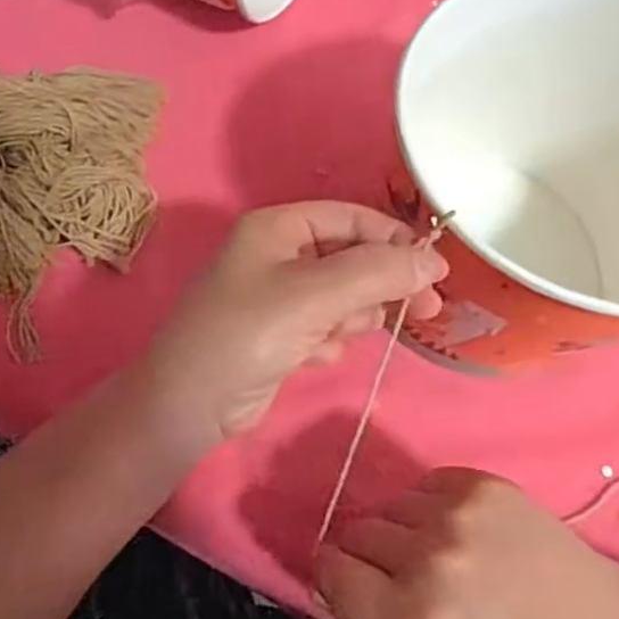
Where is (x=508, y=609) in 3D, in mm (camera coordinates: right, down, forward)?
(61, 97, 244)

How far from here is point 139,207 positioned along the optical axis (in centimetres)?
35.6

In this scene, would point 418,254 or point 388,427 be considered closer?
point 418,254

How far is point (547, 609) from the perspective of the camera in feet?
0.813

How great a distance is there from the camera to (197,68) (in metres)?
0.404

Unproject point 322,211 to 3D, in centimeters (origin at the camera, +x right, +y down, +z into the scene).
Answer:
(0.3, -3.8, 26.3)

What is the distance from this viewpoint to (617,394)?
1.293 ft

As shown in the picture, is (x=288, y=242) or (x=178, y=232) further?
(x=178, y=232)

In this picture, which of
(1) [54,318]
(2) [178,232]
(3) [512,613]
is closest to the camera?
(3) [512,613]

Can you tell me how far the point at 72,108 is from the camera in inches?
13.62

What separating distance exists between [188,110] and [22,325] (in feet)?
0.533

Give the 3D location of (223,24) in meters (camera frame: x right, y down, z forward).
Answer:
(-0.057, -0.183, 0.420)

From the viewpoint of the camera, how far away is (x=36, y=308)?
13.34 inches

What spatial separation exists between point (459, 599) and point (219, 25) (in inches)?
13.60

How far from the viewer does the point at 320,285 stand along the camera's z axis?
22.9cm

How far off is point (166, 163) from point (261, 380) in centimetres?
19.5

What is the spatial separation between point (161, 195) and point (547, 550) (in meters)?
0.250

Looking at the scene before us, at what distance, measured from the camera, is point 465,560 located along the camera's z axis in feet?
0.806

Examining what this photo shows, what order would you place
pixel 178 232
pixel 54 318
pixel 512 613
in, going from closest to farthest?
pixel 512 613
pixel 54 318
pixel 178 232

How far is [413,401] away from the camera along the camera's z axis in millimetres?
369

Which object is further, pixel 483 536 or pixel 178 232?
pixel 178 232

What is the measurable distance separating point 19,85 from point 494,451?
0.321 metres
